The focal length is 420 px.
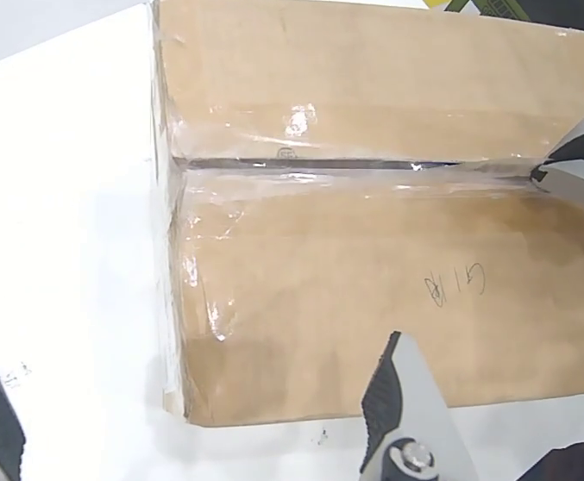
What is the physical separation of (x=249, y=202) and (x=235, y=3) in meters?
0.13

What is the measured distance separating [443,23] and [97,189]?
11.13 inches

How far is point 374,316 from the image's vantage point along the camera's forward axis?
0.698 feet

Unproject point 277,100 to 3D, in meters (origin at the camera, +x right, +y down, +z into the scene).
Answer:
(-0.009, -0.074, 0.238)

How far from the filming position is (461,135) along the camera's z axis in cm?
27.0

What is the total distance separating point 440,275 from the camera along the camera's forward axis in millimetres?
234

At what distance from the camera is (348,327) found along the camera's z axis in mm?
206

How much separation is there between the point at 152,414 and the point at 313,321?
191mm

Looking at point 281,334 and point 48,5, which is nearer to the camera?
point 281,334

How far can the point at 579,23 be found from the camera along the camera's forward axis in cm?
98.2

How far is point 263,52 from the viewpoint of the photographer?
0.819 feet

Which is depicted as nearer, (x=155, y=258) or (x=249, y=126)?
(x=249, y=126)

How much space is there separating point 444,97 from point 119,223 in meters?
0.26

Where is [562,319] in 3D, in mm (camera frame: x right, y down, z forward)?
(145, 44, 253)

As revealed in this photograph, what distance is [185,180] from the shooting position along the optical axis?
20.4 centimetres

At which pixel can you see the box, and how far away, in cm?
(382, 259), 22.5 cm

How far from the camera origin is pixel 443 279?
9.19 inches

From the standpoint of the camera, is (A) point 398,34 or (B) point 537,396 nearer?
(B) point 537,396
